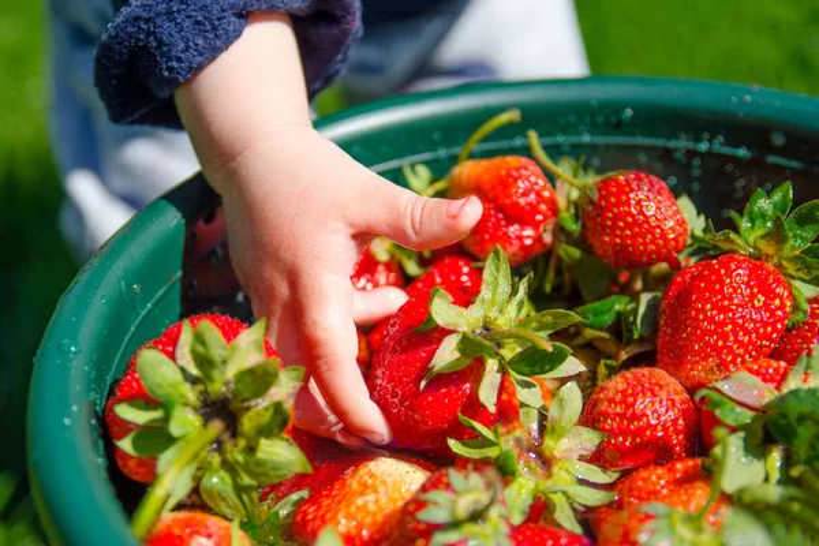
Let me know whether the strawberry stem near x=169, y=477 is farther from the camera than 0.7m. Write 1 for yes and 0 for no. 0
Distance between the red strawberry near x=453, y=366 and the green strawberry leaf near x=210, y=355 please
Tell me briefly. Around 0.057m.
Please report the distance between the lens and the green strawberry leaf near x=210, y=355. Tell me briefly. Approximately 0.302m.
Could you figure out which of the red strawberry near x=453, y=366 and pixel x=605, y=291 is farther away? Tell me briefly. pixel x=605, y=291
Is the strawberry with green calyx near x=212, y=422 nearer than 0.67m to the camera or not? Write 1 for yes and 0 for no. 1
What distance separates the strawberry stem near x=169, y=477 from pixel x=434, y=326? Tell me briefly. My estimate is 0.076m.
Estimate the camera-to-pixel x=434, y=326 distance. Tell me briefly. Its depth is about 0.335m.
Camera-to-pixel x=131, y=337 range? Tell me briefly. About 0.346m.
